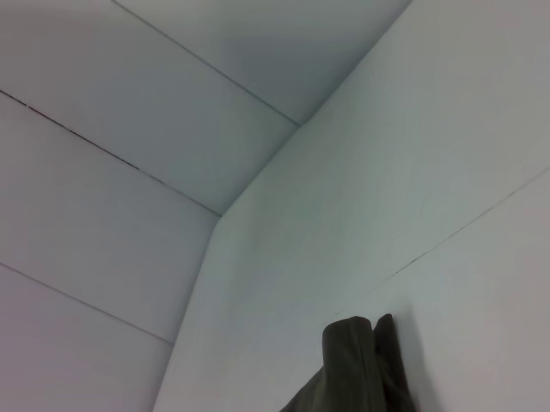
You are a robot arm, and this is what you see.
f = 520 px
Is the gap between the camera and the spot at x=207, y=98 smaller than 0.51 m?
No.
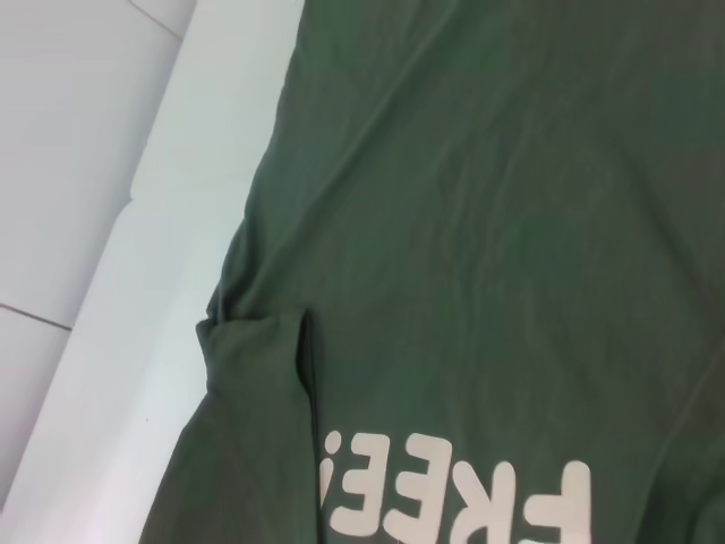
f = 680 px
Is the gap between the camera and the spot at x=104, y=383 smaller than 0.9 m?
Yes.
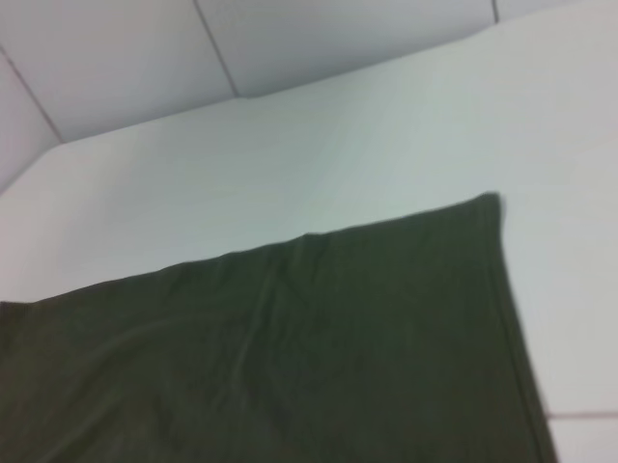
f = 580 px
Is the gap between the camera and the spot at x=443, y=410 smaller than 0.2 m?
No.
